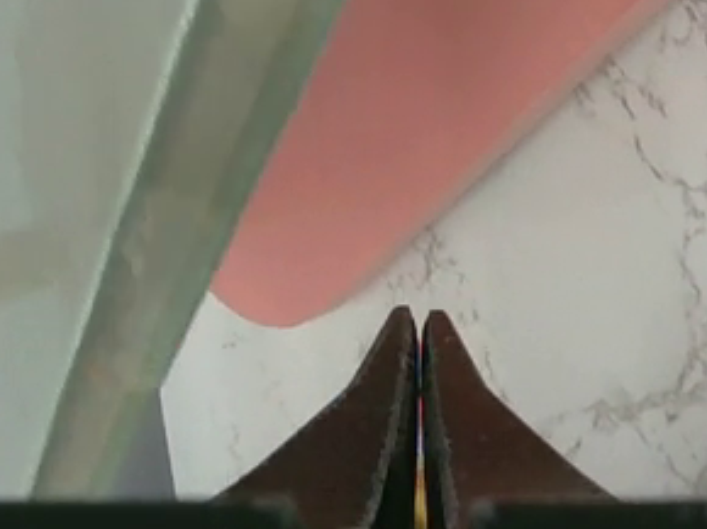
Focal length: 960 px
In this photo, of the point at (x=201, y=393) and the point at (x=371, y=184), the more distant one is the point at (x=201, y=393).
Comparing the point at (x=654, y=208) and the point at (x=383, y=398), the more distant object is the point at (x=654, y=208).
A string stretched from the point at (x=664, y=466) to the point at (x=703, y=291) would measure 6.9 cm.
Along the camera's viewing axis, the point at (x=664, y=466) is 32.8 cm out.
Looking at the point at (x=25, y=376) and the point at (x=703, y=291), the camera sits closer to the point at (x=25, y=376).
